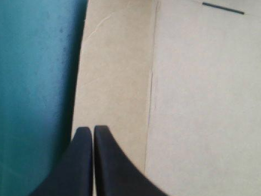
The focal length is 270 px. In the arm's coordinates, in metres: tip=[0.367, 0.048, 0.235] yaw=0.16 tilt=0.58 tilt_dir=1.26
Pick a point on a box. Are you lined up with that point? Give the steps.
Box: at (191, 94)
Spot straight below the gripper: (47, 131)
Error right in the picture ~ 0.170 m
Error up in the picture ~ 0.036 m
Picture right, in the arm's axes = (cos(yaw), sin(yaw)) = (cos(0.16), sin(0.16)) = (0.987, 0.159)
Picture up, in the arm's axes = (-sin(yaw), cos(yaw)) = (-0.159, 0.987)
Move = error right * picture right + error up * picture up = 0.170 * (0.987, 0.159) + 0.036 * (-0.159, 0.987) = (0.162, 0.063) m
New position = tip + move = (0.367, 0.048) + (0.162, 0.063) = (0.529, 0.111) m
Length of the move = sqrt(0.162**2 + 0.063**2) = 0.174 m
Lined up (within 0.02 m)? 0.174 >= 0.02, so no
